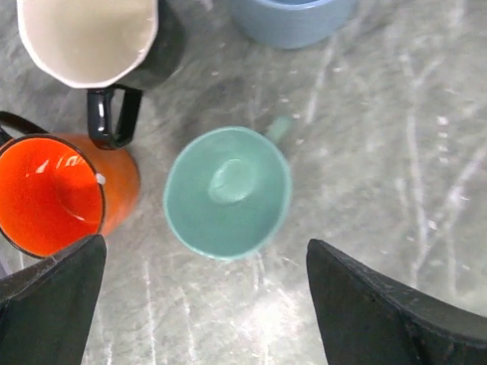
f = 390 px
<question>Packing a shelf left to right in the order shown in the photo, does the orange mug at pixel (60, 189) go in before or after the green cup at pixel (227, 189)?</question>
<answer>before</answer>
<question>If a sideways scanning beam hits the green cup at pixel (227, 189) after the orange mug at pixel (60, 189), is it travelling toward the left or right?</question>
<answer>right</answer>
